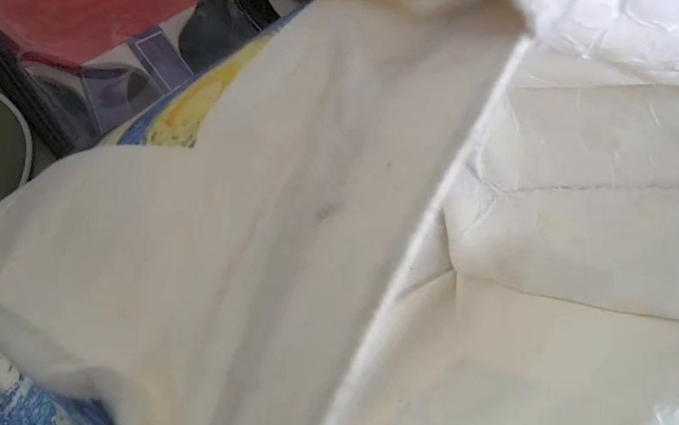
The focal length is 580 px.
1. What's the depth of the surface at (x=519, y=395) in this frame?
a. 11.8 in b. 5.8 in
a
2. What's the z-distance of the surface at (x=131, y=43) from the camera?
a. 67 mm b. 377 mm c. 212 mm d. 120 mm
b
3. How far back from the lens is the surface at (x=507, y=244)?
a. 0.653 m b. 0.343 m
b
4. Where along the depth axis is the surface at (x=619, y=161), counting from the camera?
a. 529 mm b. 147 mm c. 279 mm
c
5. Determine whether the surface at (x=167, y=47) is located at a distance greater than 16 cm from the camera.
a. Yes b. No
a
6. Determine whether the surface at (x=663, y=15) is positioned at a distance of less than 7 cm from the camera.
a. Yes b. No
b
